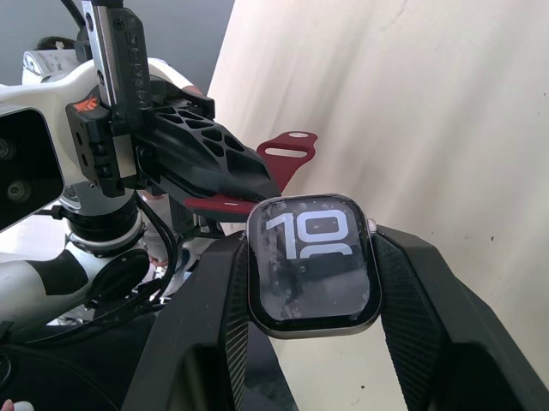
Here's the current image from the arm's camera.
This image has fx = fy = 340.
Query: Where along the depth axis is pixel column 129, row 206, counting from the camera? (Unit: millimeters) A rough figure will do.
Result: It's about 295 millimeters away.
Query: Where along the depth axis is pixel column 132, row 181, counting from the camera? (Unit: millimeters) A rough figure will do.
Result: It's about 146 millimeters away.
Query: Where along the depth axis is pixel column 66, row 97, counting from the camera? (Unit: millimeters) A rough figure will do.
Result: It's about 137 millimeters away.
Query: Where along the depth axis is pixel column 168, row 186, counting from the camera? (Unit: millimeters) A rough figure will do.
Result: It's about 131 millimeters away.
